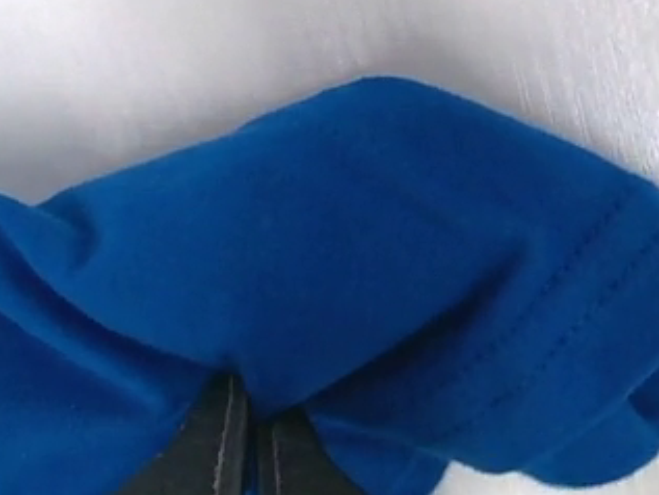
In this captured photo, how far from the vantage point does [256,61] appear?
0.492ft

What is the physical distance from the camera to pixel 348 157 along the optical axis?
0.135 m

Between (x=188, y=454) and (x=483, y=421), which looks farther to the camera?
(x=483, y=421)

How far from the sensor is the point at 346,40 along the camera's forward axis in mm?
146

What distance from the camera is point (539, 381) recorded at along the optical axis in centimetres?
13.8

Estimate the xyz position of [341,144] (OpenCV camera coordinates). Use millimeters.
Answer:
(2, -15, 135)

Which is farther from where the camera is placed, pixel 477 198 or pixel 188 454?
pixel 477 198

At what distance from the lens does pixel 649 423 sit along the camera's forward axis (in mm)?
144

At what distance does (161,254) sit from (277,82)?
0.036 metres

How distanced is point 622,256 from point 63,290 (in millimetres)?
85

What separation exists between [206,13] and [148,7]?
10 millimetres

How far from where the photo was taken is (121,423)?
0.470 ft

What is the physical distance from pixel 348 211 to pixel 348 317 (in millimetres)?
16

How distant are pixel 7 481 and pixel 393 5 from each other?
0.325 ft

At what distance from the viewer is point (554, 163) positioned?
0.444 ft

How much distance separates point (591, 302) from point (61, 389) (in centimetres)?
8.5

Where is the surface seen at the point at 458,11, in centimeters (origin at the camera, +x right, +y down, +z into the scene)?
(1.9, -3.6, 14.2)

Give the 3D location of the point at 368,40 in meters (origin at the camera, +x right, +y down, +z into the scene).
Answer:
(0.006, -0.033, 0.146)

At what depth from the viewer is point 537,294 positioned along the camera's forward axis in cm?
13.7

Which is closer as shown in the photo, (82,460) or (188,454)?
(188,454)

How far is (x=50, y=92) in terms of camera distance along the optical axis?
159mm
